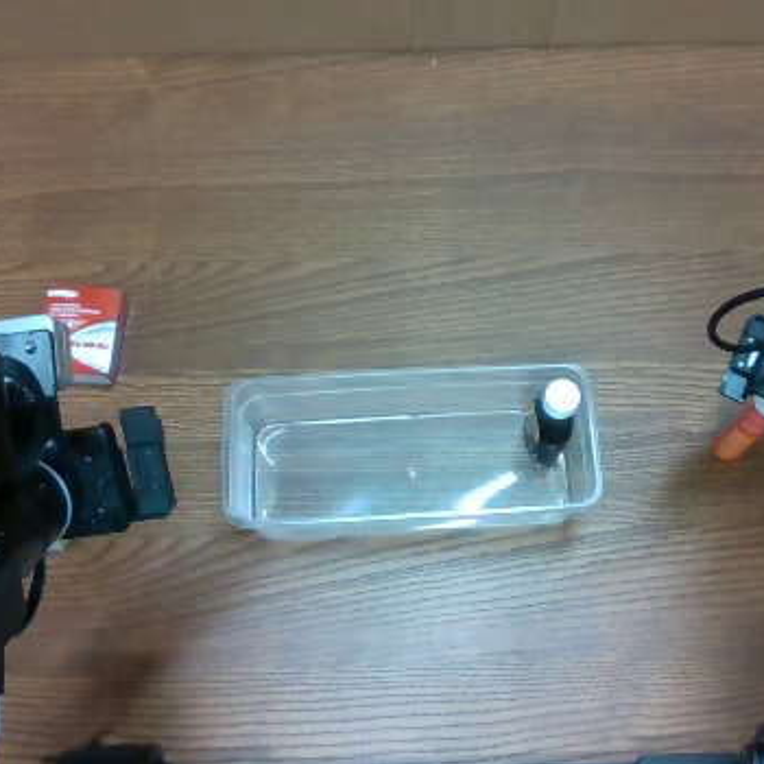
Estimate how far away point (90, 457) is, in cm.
56.9
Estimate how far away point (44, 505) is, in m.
0.525
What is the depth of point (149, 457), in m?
0.590
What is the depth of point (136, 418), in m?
0.591
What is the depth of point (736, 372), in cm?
76.0
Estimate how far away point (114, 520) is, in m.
0.579
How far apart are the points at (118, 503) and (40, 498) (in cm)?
5.9
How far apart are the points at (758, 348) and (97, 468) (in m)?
0.489
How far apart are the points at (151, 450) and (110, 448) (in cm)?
2.8
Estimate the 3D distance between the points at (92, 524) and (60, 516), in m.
0.043
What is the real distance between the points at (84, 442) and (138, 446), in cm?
3.3
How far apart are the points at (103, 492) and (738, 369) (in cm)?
47.0
